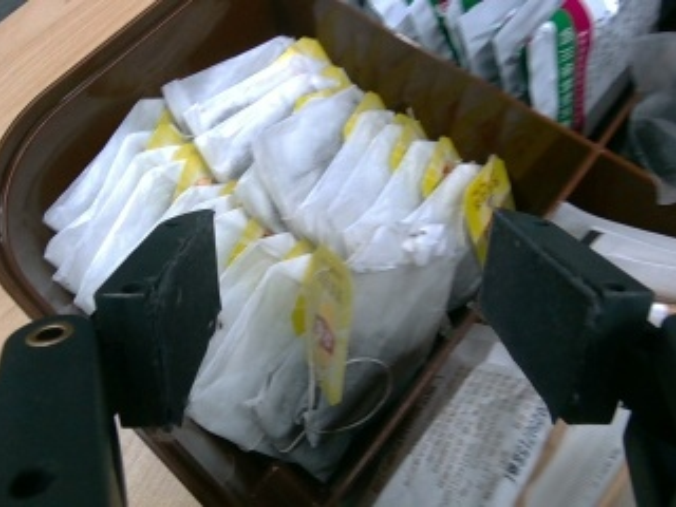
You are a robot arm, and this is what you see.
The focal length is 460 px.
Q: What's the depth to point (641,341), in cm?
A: 7.2 cm.
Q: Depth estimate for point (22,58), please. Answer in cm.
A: 21.4 cm.
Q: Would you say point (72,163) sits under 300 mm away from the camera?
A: Yes.
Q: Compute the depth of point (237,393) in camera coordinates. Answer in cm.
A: 12.1 cm.
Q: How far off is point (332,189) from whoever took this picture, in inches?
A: 5.6 in.
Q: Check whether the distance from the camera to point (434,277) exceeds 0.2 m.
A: No.
